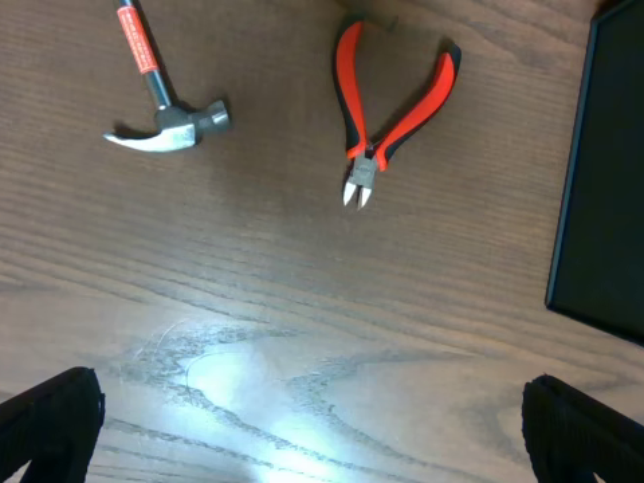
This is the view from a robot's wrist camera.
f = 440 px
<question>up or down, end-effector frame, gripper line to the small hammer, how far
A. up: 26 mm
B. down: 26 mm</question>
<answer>A.</answer>
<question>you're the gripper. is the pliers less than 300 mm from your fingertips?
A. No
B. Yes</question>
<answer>B.</answer>
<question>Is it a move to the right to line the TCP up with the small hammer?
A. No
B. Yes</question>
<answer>A.</answer>
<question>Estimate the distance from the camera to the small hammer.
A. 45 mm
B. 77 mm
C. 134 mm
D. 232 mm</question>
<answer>D.</answer>
